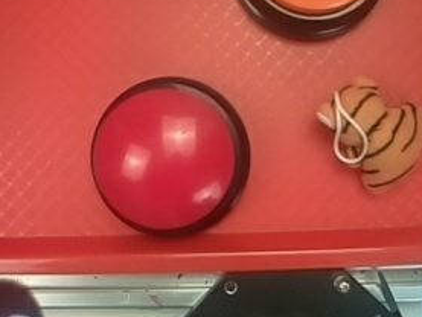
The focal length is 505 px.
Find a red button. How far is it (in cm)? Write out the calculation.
Position in the image: (169, 154)
Edge pixels: (169, 78), (169, 235)
Span in pixels = 235 - 78 = 157 px
Physical span ≈ 8.2 cm
Distance from the camera = focal length · physical span / span in pixels = 505 · 8.2 / 157 = 26.4 cm
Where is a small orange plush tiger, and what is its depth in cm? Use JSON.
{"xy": [376, 136], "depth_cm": 24.9}
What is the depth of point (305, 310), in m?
0.263
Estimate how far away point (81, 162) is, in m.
0.280
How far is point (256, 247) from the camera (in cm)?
26.9
